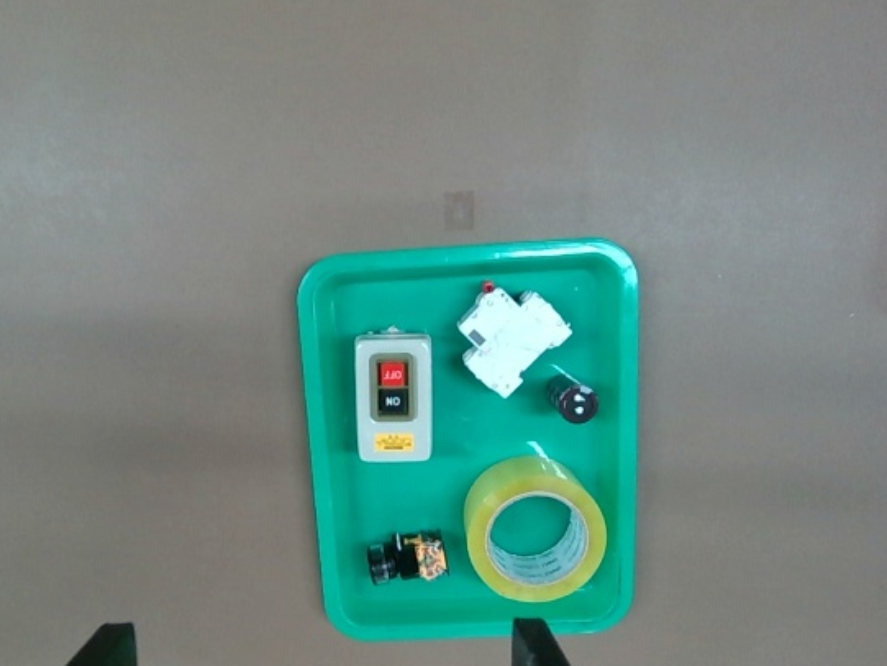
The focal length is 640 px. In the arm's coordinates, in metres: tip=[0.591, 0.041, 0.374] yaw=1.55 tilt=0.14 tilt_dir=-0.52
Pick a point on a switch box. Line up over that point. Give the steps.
Switch box: pixel (392, 360)
Spot straight below the gripper: (382, 383)
Gap right in the image ≈ 0.009 m
Gap up in the image ≈ 0.017 m
Image right, in the arm's axes = (cos(yaw), sin(yaw)) = (cos(1.55), sin(1.55)) = (0.021, 1.000)
Image up, in the arm's axes = (-sin(yaw), cos(yaw)) = (-1.000, 0.021)
Move = gap right × image right + gap up × image up = 0.009 × (0.021, 1.000) + 0.017 × (-1.000, 0.021) = (-0.017, 0.009) m
Target = tip + move = (0.591, 0.041) + (-0.017, 0.009) = (0.574, 0.050) m
Length of the move = √((-0.017)² + 0.009²) = 0.019 m
Lined up before moving (within 0.02 m)? 0.019 < 0.02, so yes
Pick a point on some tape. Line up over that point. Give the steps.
Tape: pixel (550, 574)
Spot straight below the gripper: (382, 383)
Gap right in the image ≈ 0.135 m
Gap up in the image ≈ -0.166 m
Image right, in the arm's axes = (cos(yaw), sin(yaw)) = (cos(1.55), sin(1.55)) = (0.021, 1.000)
Image up, in the arm's axes = (-sin(yaw), cos(yaw)) = (-1.000, 0.021)
Move = gap right × image right + gap up × image up = 0.135 × (0.021, 1.000) + (-0.166) × (-1.000, 0.021) = (0.169, 0.132) m
Target = tip + move = (0.591, 0.041) + (0.169, 0.132) = (0.760, 0.173) m
Length of the move = √(0.169² + 0.132²) = 0.214 m
Lined up before moving (within 0.02 m)? 0.214 ≥ 0.02, so no
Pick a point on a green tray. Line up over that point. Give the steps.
Green tray: pixel (418, 291)
Spot straight below the gripper: (382, 383)
Gap right in the image ≈ 0.029 m
Gap up in the image ≈ 0.066 m
Image right, in the arm's axes = (cos(yaw), sin(yaw)) = (cos(1.55), sin(1.55)) = (0.021, 1.000)
Image up, in the arm's axes = (-sin(yaw), cos(yaw)) = (-1.000, 0.021)
Move = gap right × image right + gap up × image up = 0.029 × (0.021, 1.000) + 0.066 × (-1.000, 0.021) = (-0.065, 0.030) m
Target = tip + move = (0.591, 0.041) + (-0.065, 0.030) = (0.526, 0.071) m
Length of the move = √((-0.065)² + 0.030²) = 0.072 m
Lined up before moving (within 0.02 m)? 0.072 ≥ 0.02, so no
